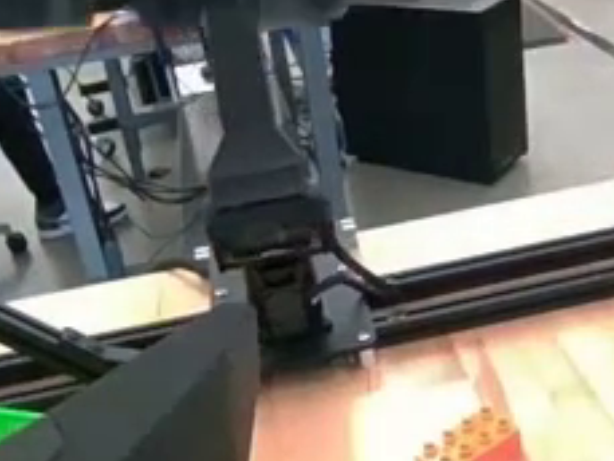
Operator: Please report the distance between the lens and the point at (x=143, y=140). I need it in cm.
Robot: In this image, the depth of the point at (x=143, y=140) is roughly 291.6 centimetres.
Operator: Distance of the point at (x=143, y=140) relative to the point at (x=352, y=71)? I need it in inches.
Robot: The point at (x=352, y=71) and the point at (x=143, y=140) are 29.5 inches apart.
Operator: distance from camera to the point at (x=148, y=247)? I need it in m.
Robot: The point at (x=148, y=247) has a depth from the camera of 2.294 metres.
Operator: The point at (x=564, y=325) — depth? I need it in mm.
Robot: The range from the camera to the point at (x=564, y=325) is 657 millimetres.
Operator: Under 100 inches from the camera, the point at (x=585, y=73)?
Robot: no
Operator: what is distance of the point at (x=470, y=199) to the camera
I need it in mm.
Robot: The distance between the lens and the point at (x=470, y=199) is 2484 millimetres.
